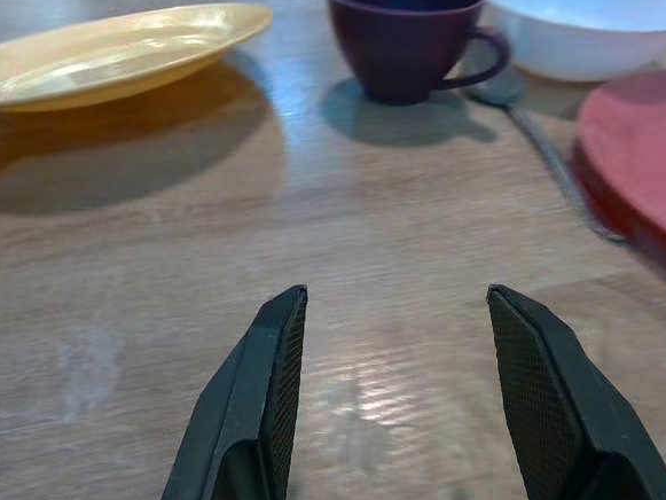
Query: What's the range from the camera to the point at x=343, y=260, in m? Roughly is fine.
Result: 0.20 m
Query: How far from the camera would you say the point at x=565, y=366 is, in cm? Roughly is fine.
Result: 8 cm
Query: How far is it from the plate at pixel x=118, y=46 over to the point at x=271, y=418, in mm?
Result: 356 mm
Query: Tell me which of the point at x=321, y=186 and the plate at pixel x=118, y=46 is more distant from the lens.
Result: the plate at pixel x=118, y=46
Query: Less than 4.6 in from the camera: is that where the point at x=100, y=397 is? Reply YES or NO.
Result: NO
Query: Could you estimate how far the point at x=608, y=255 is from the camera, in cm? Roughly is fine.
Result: 20 cm
